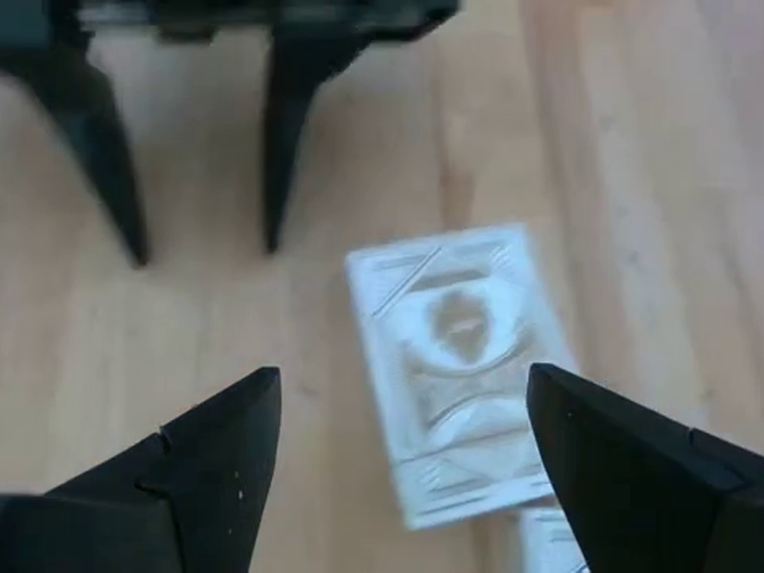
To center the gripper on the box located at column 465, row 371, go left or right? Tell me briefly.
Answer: Confirmed: right.
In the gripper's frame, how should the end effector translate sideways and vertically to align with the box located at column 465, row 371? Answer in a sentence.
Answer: Go 2.6 cm right and 2.7 cm down.
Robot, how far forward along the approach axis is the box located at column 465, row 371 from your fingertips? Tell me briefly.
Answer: Still 5.5 cm.
